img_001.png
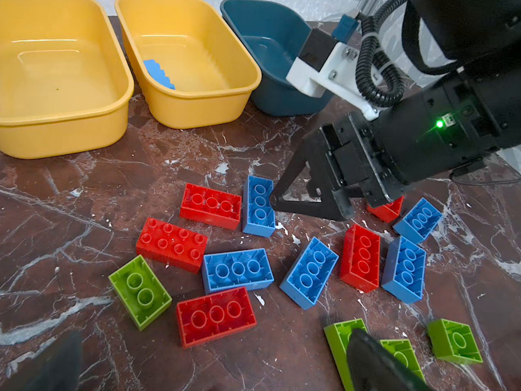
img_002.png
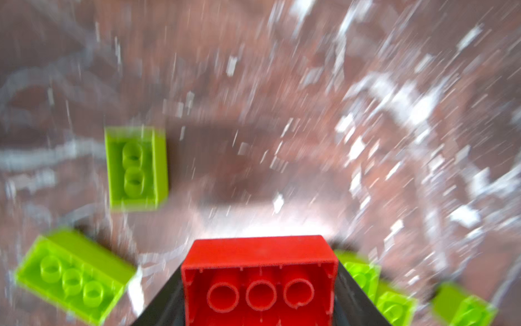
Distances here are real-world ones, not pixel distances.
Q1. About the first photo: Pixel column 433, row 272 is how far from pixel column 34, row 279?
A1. 17.3 inches.

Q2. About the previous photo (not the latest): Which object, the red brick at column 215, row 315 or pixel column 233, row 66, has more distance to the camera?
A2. Pixel column 233, row 66.

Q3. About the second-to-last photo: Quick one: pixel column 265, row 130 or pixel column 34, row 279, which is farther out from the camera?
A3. Pixel column 265, row 130.

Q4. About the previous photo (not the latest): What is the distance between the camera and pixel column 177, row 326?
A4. 9.0 inches.

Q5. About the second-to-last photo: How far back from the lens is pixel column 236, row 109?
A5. 14.8 inches.

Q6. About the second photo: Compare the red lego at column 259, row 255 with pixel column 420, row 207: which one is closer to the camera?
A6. The red lego at column 259, row 255.

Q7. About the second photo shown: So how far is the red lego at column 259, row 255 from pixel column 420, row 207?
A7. 7.3 inches.

